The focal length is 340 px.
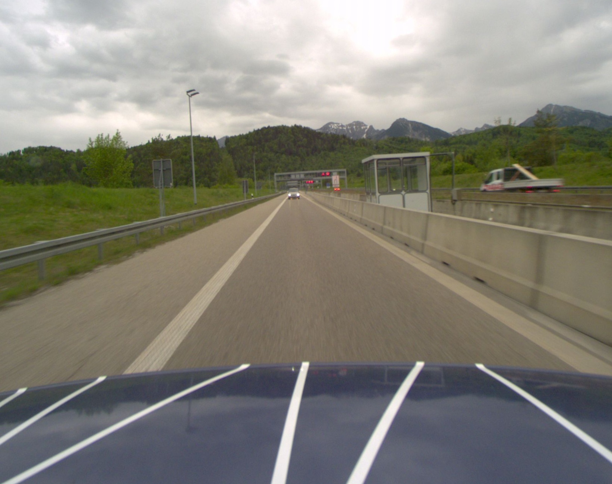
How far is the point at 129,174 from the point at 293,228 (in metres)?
28.7

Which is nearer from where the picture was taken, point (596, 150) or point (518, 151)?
point (596, 150)

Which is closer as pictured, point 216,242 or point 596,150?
point 216,242

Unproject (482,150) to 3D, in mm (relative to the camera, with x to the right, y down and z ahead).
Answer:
(30901, -16179, 57749)

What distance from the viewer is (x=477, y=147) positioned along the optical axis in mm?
57603

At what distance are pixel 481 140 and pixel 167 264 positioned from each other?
206 feet

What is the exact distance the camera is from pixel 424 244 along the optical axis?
24.5 ft

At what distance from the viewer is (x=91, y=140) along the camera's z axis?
33.1 m

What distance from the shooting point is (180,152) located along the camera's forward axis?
41160mm

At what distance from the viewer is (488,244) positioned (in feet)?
16.7

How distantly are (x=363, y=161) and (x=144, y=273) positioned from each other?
35.3ft

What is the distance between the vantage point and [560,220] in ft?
28.2

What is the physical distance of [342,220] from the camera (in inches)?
660

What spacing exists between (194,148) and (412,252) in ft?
87.9

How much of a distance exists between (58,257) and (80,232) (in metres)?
8.40

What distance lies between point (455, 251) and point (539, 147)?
4921cm

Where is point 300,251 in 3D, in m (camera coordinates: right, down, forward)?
(-0.13, 0.22, 9.08)

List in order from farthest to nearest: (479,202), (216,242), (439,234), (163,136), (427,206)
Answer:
(163,136) → (427,206) → (479,202) → (216,242) → (439,234)

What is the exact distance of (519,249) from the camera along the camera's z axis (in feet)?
14.4

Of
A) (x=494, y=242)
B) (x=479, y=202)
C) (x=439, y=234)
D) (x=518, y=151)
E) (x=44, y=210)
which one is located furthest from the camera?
(x=518, y=151)

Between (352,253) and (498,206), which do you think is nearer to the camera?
(352,253)

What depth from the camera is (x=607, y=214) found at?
7.37 m

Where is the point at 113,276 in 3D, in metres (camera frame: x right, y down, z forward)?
(-3.98, 0.67, 7.19)
